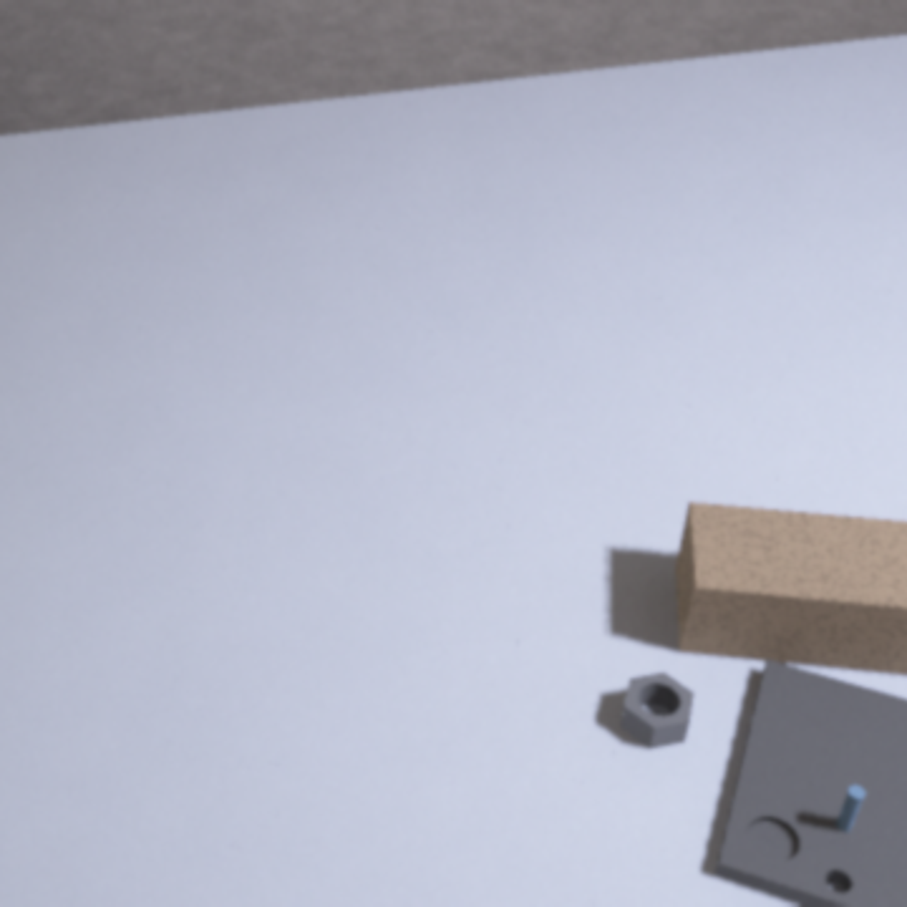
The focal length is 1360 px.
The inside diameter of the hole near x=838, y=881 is 12 millimetres.
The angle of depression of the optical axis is 41°.
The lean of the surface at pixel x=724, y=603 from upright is 1°.
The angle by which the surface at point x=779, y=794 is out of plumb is 90°.
